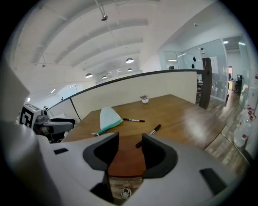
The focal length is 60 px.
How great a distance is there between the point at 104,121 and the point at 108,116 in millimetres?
42

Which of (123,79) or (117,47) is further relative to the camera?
(117,47)

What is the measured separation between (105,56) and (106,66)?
0.846m

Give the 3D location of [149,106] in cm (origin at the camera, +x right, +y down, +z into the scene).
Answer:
(16.1, 3.1, 48.1)

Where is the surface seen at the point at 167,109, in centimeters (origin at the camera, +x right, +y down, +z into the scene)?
(25.7, 4.5, 37.7)

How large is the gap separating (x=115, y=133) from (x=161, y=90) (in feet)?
2.226

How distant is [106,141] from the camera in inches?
2.69

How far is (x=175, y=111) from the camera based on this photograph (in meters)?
0.329

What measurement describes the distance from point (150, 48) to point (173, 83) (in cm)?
369.5

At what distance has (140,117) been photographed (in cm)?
36.7

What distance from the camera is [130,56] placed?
412.3 cm

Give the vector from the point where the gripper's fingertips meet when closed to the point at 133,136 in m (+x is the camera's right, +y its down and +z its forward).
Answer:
(0.025, 0.094, 0.137)

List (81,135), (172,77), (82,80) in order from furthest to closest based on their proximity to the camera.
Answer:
(82,80), (172,77), (81,135)

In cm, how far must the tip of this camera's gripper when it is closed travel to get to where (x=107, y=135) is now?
3.4

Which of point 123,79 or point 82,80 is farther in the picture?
point 82,80

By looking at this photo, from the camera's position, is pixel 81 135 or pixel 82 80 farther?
pixel 82 80

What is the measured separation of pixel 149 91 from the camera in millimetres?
628

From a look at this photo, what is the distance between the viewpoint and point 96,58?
330.7 cm

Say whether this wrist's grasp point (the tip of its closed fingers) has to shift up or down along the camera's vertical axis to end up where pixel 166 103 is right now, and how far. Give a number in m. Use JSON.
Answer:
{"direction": "up", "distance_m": 0.042}

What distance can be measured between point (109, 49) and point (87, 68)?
2330mm

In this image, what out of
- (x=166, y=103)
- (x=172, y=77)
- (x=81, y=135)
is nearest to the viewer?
(x=81, y=135)

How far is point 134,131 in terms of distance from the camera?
10.55 inches

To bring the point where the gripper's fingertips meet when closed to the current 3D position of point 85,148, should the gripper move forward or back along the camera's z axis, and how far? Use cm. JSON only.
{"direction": "back", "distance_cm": 6.4}

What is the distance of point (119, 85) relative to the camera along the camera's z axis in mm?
607

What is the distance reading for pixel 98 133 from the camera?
292 millimetres

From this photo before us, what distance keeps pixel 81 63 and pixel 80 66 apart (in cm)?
29.2

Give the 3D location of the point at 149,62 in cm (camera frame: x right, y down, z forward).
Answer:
(126.7, -254.8, 339.3)
